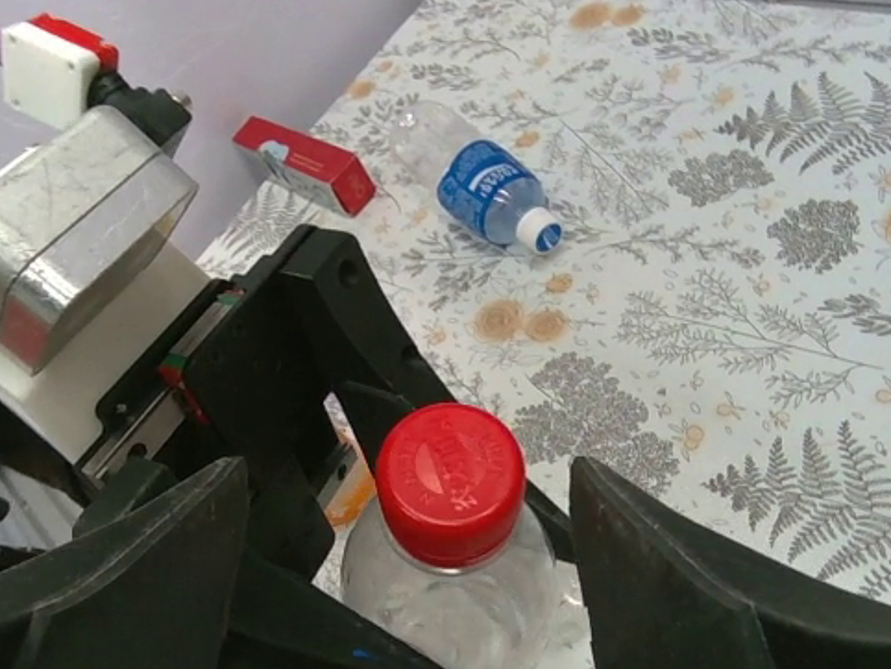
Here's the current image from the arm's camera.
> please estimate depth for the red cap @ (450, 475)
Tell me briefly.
14.6 cm.
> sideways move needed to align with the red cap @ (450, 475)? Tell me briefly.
For the red cap @ (450, 475): 0.9 cm to the right.
